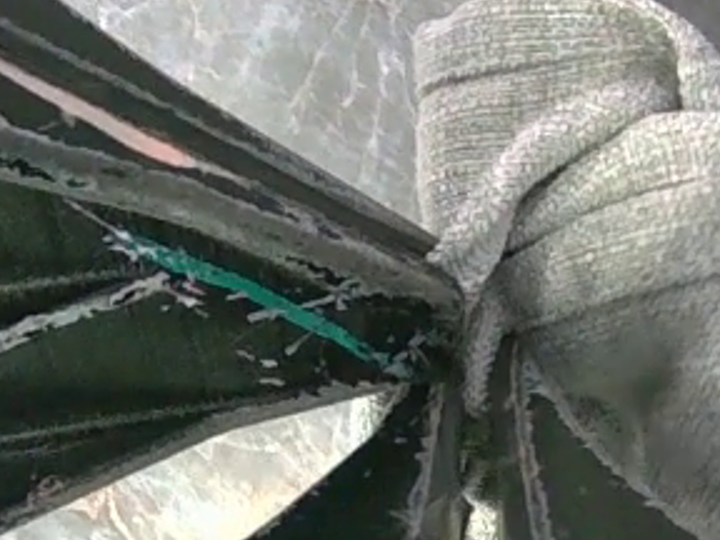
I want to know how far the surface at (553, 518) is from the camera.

Maybe 8.6cm.

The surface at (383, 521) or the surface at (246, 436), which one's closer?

The surface at (383, 521), I think.

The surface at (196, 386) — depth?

The surface at (196, 386) sits about 11.9cm away.

